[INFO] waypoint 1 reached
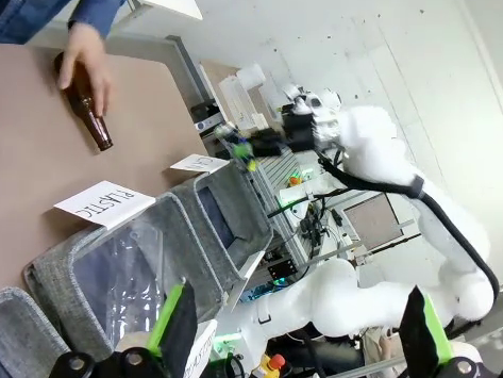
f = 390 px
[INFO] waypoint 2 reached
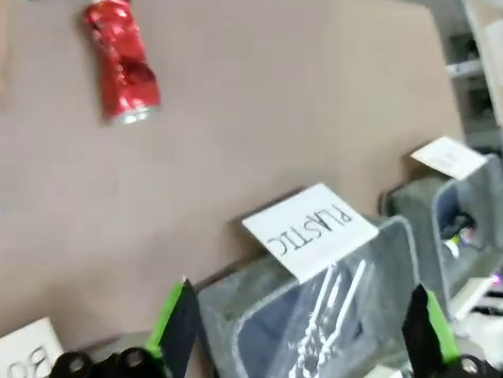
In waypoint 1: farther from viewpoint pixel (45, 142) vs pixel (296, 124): Pixel (296, 124).
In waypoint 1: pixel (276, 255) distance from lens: 2.16 metres.
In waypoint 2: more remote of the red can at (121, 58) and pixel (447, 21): Pixel (447, 21).
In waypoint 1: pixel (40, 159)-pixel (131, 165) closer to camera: Pixel (40, 159).
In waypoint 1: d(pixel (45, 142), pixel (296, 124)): 0.49 metres.
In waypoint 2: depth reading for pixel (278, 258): 0.38 metres.
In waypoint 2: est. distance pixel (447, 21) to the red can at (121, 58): 3.25 metres.
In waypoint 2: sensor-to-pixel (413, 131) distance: 0.66 metres.
